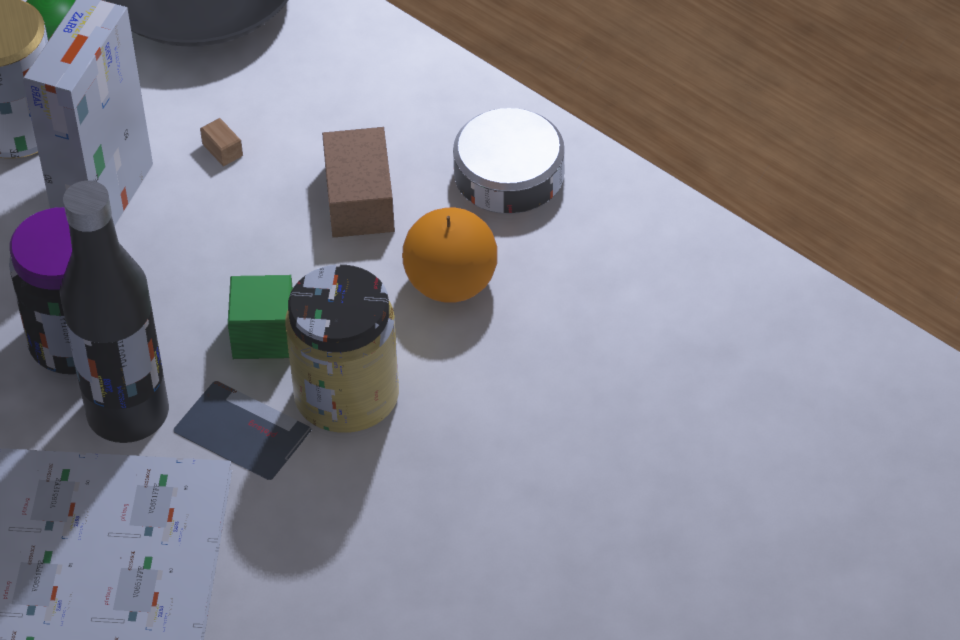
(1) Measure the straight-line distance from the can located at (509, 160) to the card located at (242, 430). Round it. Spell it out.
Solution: Thirty centimetres
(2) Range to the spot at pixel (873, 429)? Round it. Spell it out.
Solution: One hundred ninety-seven centimetres
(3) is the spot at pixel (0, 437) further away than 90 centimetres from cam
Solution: Yes
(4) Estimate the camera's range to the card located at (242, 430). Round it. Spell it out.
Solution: One hundred ninety-eight centimetres
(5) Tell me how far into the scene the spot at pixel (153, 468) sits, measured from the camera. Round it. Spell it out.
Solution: One hundred ninety-five centimetres
